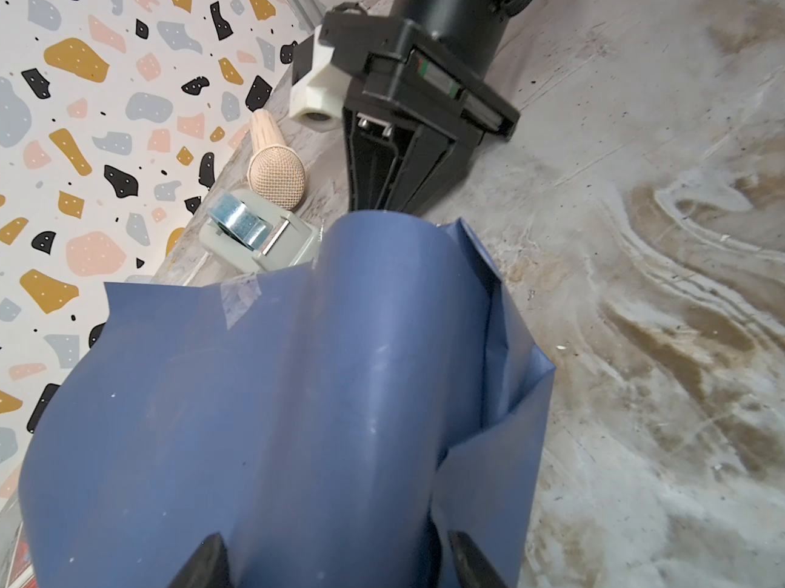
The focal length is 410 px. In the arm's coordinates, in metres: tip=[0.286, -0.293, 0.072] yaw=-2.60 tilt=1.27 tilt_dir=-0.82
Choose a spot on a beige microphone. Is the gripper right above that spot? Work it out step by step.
Beige microphone: pixel (274, 175)
Going straight down, the gripper lands at: (338, 566)
Error right in the picture ≈ -0.074 m
Error up in the picture ≈ 0.281 m
Picture right, in the arm's axes = (cos(yaw), sin(yaw)) = (cos(-2.60), sin(-2.60)) = (-0.857, -0.516)
Picture up, in the arm's axes = (-sin(yaw), cos(yaw)) = (0.516, -0.857)
Move = error right × picture right + error up × picture up = -0.074 × (-0.857, -0.516) + 0.281 × (0.516, -0.857) = (0.208, -0.203) m
Goal = tip + move = (0.286, -0.293) + (0.208, -0.203) = (0.494, -0.496) m
Distance to move = √(0.208² + (-0.203)²) = 0.291 m
Lined up (within 0.02 m)? 0.291 ≥ 0.02, so no
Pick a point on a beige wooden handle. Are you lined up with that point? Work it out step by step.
Beige wooden handle: pixel (262, 126)
Going straight down, the gripper lands at: (338, 566)
Error right in the picture ≈ -0.106 m
Error up in the picture ≈ 0.412 m
Picture right, in the arm's axes = (cos(yaw), sin(yaw)) = (cos(-2.60), sin(-2.60)) = (-0.857, -0.516)
Picture up, in the arm's axes = (-sin(yaw), cos(yaw)) = (0.516, -0.857)
Move = error right × picture right + error up × picture up = -0.106 × (-0.857, -0.516) + 0.412 × (0.516, -0.857) = (0.303, -0.298) m
Goal = tip + move = (0.286, -0.293) + (0.303, -0.298) = (0.589, -0.591) m
Distance to move = √(0.303² + (-0.298)²) = 0.425 m
Lined up (within 0.02 m)? 0.425 ≥ 0.02, so no
